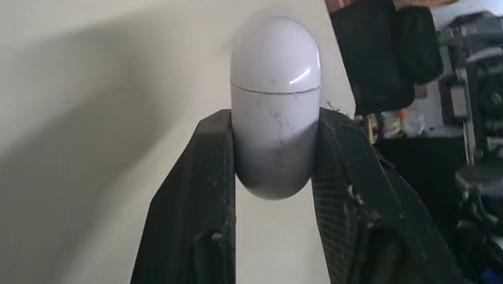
1. Measure the width of the slightly lid from the image.
A: 20mm B: 141mm C: 73mm D: 38mm
A: 20mm
